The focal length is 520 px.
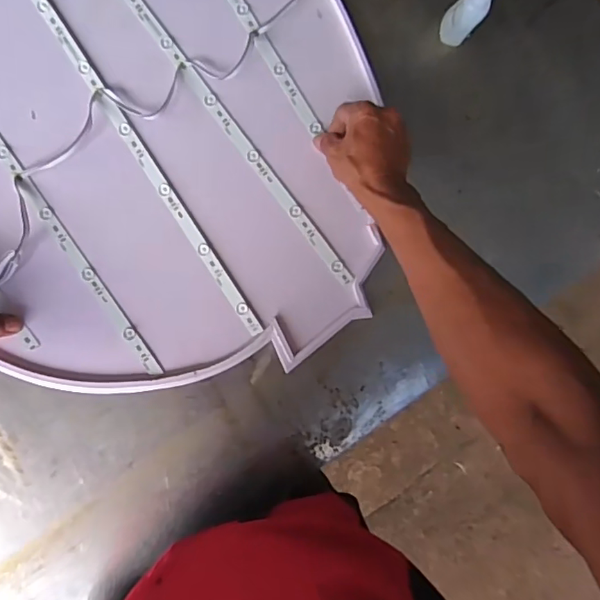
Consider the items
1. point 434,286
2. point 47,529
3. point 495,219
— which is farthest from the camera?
point 495,219

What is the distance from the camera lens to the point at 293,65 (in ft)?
1.91

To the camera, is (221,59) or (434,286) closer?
(434,286)

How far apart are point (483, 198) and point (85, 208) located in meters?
0.47

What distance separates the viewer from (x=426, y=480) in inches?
56.88

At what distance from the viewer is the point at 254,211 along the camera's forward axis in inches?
22.48

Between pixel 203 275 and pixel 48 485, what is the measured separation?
277mm

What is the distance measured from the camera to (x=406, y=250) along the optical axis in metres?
0.45

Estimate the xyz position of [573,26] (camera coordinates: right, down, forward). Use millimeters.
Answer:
(326, -332, 666)

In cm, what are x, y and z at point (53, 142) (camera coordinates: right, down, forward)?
(-26.1, -16.6, 51.5)

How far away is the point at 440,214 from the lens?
67.4 centimetres

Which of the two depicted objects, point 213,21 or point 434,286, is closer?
point 434,286

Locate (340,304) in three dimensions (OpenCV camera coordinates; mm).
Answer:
(42, 5, 591)

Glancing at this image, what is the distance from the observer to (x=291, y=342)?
1.885 feet

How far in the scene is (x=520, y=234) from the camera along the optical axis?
675 mm

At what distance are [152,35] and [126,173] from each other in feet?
0.50

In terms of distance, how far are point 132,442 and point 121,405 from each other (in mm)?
42

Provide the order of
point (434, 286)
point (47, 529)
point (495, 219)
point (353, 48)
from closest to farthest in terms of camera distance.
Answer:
point (434, 286) < point (47, 529) < point (353, 48) < point (495, 219)

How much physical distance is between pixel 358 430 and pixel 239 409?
13.9 cm

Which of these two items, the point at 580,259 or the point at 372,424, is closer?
the point at 372,424

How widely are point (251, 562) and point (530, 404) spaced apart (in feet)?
0.72

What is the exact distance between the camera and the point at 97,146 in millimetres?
525

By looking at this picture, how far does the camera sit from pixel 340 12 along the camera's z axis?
597 millimetres
